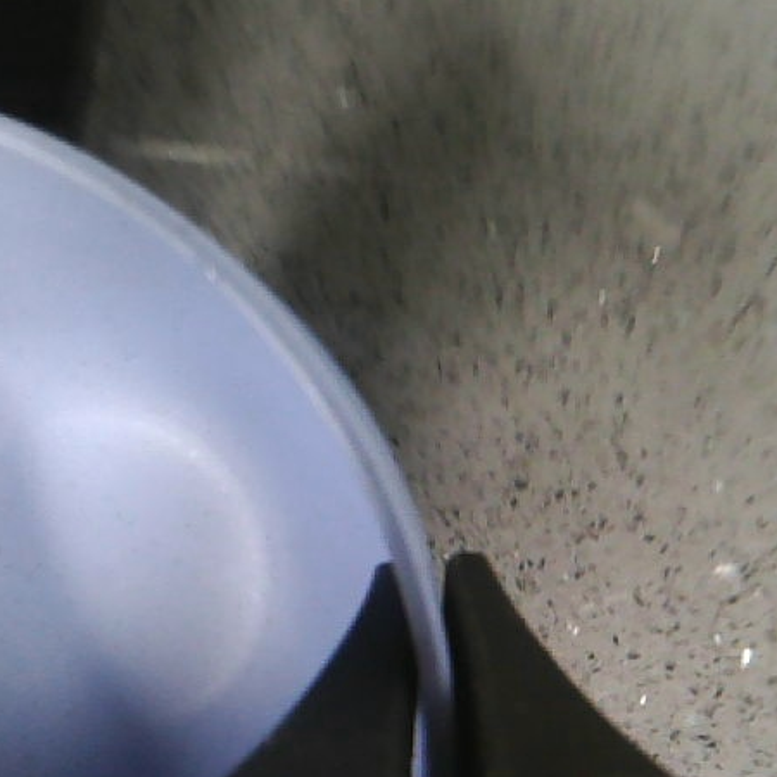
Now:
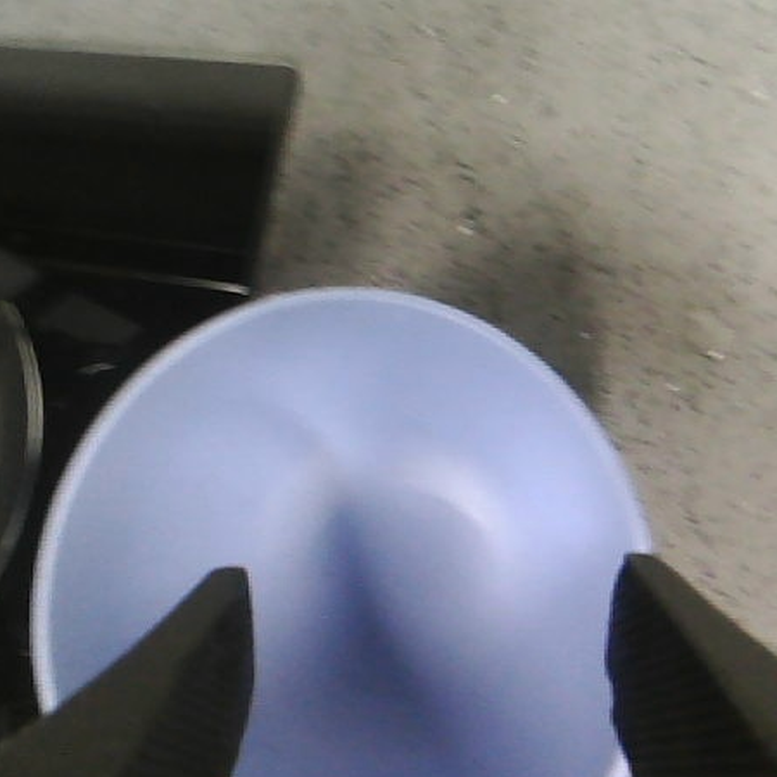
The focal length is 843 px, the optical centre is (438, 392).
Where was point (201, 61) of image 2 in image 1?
out of view
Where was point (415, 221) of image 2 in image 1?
[273, 80]
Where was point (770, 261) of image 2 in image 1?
[726, 128]
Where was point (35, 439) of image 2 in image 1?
out of view
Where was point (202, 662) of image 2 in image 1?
on the gripper
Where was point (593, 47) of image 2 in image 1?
out of view
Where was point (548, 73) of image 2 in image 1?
out of view
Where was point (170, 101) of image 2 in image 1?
out of view
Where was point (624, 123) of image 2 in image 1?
out of view
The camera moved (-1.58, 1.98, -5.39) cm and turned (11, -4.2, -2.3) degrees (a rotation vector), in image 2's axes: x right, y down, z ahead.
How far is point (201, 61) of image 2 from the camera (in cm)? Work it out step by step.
In image 1: out of view, so can't triangulate
Depth by eye ≈ 31.9 cm
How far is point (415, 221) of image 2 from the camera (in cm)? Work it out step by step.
In image 1: (273, 80)
Lens distortion: small
Without the rotation = (273, 80) rotated by (-11, 4.2, 2.3) degrees = (352, 251)
Parallax in x = 352 - 415 = -63 px
Pixels from centre = 352 - 438 = -86 px
Depth = (focal length · move right - pixels from centre · move ahead) / parallax = (843 · (-1.58) - (-86) · (-5.39)) / (-63) = (-1331.94 - 463.54) / (-63) = -1795.48 / (-63) = 28.5 cm
